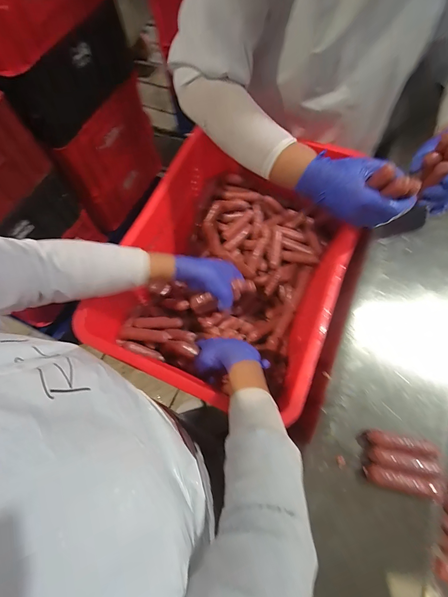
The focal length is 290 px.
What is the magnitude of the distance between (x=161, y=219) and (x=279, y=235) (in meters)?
0.26

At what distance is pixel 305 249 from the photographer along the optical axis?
65.4 centimetres

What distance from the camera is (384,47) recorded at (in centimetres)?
45.9

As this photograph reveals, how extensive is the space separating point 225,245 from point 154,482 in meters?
0.53

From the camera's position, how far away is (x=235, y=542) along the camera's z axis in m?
0.22

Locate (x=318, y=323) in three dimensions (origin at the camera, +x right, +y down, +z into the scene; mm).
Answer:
(140, 37, 435)

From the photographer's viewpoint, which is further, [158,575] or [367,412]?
[367,412]

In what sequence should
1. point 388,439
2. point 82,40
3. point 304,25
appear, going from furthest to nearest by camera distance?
point 82,40 > point 304,25 > point 388,439

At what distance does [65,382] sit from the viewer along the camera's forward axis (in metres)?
0.19

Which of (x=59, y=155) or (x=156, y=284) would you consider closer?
(x=156, y=284)

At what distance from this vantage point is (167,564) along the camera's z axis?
17.0 cm

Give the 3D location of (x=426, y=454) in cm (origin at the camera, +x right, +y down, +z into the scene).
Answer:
(25.8, 19.8, 37.5)

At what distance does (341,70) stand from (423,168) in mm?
206

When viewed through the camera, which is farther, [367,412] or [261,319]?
[261,319]

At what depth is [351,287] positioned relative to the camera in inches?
18.33

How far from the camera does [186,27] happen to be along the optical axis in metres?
0.43

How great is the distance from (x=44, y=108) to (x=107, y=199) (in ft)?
1.66

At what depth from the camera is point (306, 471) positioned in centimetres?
39.5

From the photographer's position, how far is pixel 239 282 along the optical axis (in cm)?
52.5

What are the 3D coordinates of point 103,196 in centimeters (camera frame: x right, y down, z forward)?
(-64.3, -54.3, 157.2)

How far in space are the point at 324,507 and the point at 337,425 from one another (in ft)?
0.33

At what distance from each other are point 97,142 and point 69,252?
1.21m

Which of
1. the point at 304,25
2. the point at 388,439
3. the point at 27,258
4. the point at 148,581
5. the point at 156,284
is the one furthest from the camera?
the point at 156,284
